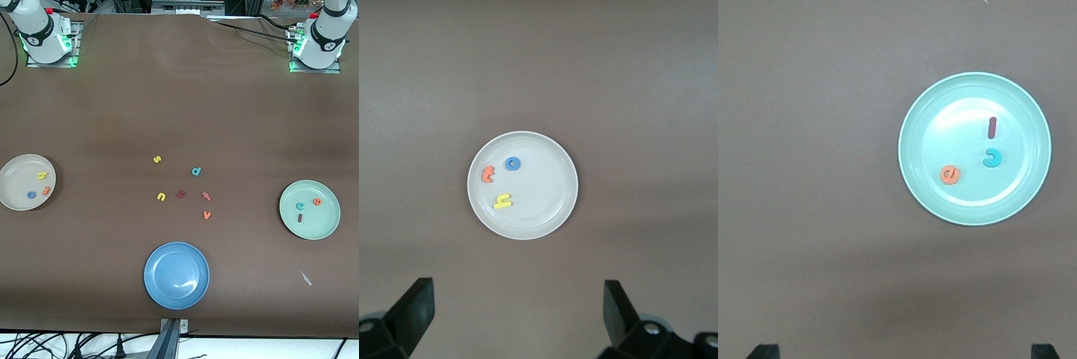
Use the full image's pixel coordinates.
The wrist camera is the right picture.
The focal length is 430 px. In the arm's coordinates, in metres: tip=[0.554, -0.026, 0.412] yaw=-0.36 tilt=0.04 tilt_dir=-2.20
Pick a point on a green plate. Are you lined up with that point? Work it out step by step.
Green plate: pixel (928, 190)
Going straight down, the gripper lands at: (929, 200)
Offset right in the image ≈ -0.001 m
Offset up in the image ≈ 0.015 m
Image right, in the arm's axes = (cos(yaw), sin(yaw)) = (cos(-0.36), sin(-0.36)) = (0.936, -0.352)
Image up, in the arm's axes = (-sin(yaw), cos(yaw)) = (0.352, 0.936)
Move = offset right × image right + offset up × image up = -0.001 × (0.936, -0.352) + 0.015 × (0.352, 0.936) = (0.004, 0.014) m
Target = tip + move = (0.554, -0.026) + (0.004, 0.014) = (0.558, -0.012) m
Distance to move = √(0.004² + 0.014²) = 0.015 m
Lined up (within 0.02 m)? 0.015 < 0.02, so yes
